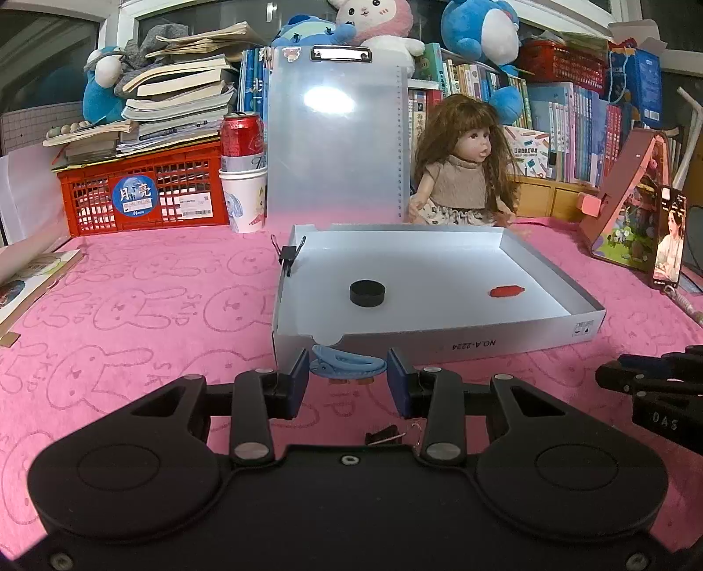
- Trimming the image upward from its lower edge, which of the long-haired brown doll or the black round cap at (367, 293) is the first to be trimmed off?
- the black round cap
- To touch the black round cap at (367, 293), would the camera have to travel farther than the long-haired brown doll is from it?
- no
